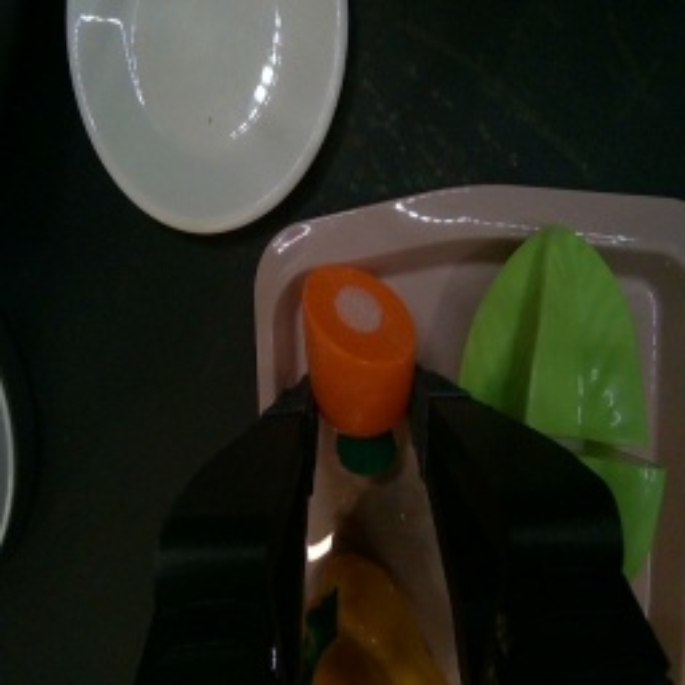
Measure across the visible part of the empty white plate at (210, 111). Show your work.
Actual span ≈ 8.8 cm
Edges: (84, 117), (330, 117)
Apparent span = 330 - 84 = 246 px
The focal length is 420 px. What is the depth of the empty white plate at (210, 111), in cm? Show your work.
Depth = focal length * actual span / apparent span = 420 * 8.8 / 246 = 15.0 cm
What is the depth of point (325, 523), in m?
0.158
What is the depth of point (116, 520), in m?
0.172
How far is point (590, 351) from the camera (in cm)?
11.3
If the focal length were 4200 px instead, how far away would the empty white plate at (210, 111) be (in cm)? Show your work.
Depth = focal length * actual span / apparent span = 4200 * 8.8 / 246 = 150.2 cm
